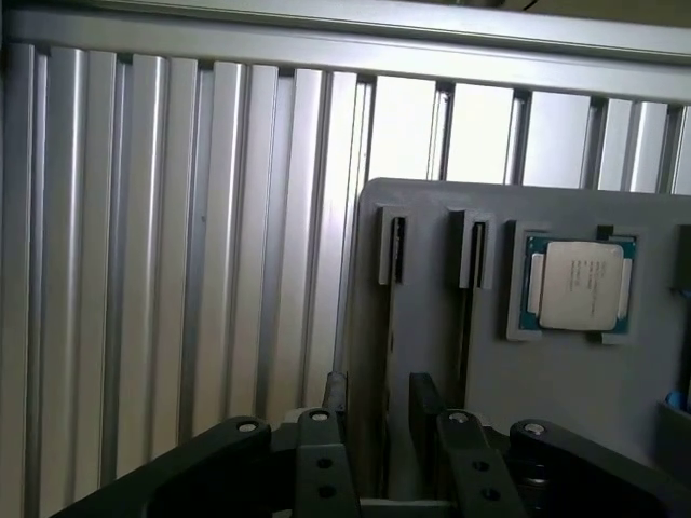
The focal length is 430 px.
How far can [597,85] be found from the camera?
0.698ft

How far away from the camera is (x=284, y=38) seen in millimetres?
208

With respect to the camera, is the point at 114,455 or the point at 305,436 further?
the point at 114,455

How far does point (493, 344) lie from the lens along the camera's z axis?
0.703 feet

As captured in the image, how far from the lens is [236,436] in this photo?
0.315 ft

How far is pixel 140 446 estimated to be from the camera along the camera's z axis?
8.66 inches

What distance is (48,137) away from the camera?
0.21m

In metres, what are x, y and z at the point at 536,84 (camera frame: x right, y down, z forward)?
(0.096, -0.090, 0.212)

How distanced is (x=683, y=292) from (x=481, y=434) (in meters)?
0.18

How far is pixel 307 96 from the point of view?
0.21 m

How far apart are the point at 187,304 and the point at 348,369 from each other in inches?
3.51

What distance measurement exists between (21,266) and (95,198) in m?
0.05

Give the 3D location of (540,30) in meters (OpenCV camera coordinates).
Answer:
(0.097, -0.116, 0.209)

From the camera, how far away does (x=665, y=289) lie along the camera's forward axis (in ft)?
0.70

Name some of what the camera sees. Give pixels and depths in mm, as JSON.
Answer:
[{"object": "ram", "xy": [384, 357], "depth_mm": 213}, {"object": "processor chip", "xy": [578, 283], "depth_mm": 199}, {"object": "holder", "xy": [432, 216], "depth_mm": 210}]

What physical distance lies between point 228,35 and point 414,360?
0.612 ft

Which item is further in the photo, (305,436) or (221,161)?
(221,161)
